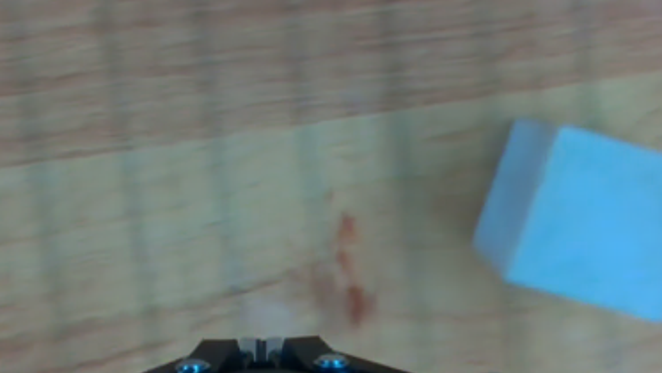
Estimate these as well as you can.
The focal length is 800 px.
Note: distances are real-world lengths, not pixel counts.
The distance from the spot at (536, 112) to the spot at (174, 55) is 155 millimeters.
The spot at (567, 109) and the spot at (75, 66) sit about 210 millimeters from each other.
From the lens, the spot at (536, 112) is about 346 millimeters away.
The spot at (174, 55) is at a depth of 337 millimeters.
The real-world distance between the spot at (130, 162) and the spot at (141, 336) is approximately 78 millimeters.
From the viewpoint of this photo, the spot at (567, 109) is 346 millimeters away.
The spot at (265, 139) lies at roughly 344 millimeters from the camera.
